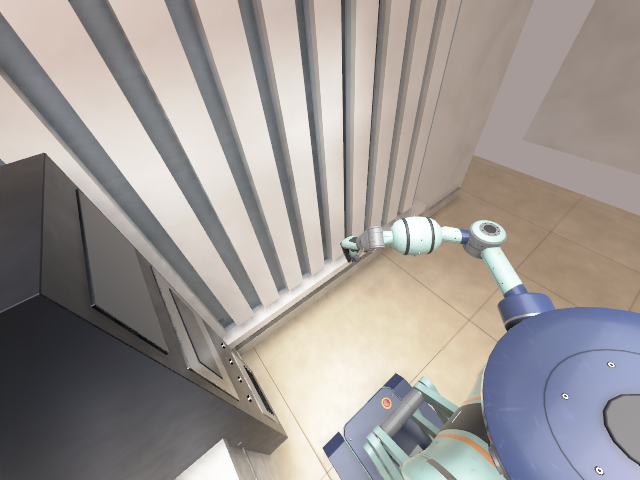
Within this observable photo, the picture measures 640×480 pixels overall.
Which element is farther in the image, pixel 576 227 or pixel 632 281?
pixel 576 227

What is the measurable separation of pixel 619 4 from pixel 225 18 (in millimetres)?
3426

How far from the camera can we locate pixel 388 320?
1.692 metres

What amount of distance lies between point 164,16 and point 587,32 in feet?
11.769

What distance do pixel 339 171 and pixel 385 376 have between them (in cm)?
118.9

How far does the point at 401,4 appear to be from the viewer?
0.887 metres

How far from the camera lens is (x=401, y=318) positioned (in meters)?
1.694

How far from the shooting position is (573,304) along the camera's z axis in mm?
1663

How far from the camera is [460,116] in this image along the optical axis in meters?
1.728

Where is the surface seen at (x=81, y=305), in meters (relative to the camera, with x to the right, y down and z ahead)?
(-0.282, 0.077, 0.297)

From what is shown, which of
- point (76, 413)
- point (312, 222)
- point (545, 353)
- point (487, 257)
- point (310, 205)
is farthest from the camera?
point (312, 222)

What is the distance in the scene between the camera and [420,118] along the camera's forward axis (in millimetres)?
1346

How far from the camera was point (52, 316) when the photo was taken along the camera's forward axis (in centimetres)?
26.4

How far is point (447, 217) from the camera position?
2303mm

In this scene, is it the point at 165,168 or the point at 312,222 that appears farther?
the point at 312,222

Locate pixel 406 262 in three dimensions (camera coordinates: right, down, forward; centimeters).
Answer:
(68.8, 17.9, 200.1)

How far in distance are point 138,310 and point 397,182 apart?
1444 mm

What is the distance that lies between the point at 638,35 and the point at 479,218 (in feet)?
6.430

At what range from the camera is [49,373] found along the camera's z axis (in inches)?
11.68

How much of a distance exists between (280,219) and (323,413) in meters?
1.086

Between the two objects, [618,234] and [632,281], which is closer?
[632,281]

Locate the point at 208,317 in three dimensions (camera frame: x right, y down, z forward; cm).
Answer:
(-51.5, 35.8, 116.2)

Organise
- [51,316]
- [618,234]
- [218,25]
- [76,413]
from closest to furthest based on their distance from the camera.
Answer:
[51,316], [76,413], [218,25], [618,234]
